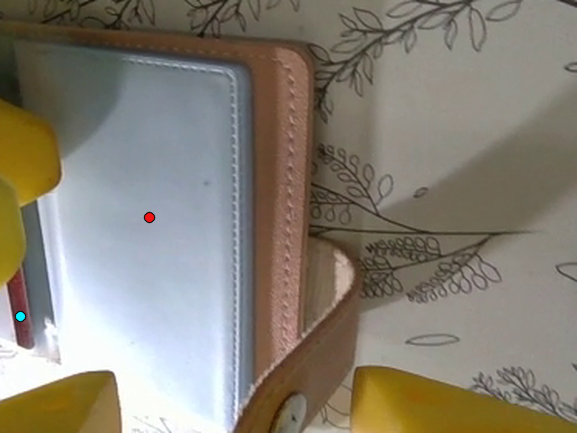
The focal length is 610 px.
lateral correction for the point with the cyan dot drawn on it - 6.1 centimetres left
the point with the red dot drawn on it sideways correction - 1.9 centimetres left
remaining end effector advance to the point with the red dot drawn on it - 5.2 centimetres
